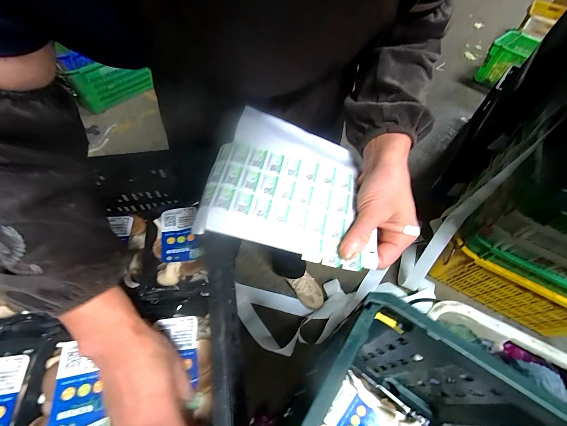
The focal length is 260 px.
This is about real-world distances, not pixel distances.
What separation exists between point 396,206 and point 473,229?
83.6 centimetres

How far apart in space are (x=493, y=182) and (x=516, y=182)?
0.183 ft

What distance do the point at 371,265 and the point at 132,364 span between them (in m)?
0.25

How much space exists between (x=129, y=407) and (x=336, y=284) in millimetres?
950

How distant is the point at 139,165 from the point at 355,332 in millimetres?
393

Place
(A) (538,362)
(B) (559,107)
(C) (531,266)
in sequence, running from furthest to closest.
(C) (531,266)
(B) (559,107)
(A) (538,362)

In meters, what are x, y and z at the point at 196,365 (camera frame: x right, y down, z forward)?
(-0.113, 0.197, 0.331)

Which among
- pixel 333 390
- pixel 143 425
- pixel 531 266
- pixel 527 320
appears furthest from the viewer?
pixel 527 320

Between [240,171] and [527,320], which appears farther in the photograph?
[527,320]

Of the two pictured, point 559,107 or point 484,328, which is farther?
point 559,107

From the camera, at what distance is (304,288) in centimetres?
107.8

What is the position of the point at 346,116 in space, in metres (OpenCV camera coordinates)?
(0.078, -0.118, 0.314)

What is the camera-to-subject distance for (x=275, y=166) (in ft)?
0.92

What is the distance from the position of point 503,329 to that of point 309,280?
672 millimetres

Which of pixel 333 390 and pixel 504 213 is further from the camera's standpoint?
pixel 504 213

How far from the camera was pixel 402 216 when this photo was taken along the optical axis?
0.25 m

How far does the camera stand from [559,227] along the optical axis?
64.1 cm

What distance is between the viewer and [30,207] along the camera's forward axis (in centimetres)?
21.6

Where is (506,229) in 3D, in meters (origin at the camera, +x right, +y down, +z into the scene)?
(0.681, 0.050, 0.780)

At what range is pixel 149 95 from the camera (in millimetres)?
1695

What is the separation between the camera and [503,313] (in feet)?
3.42

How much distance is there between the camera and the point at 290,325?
1.02 m

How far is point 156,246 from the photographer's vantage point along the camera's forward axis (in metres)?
0.43
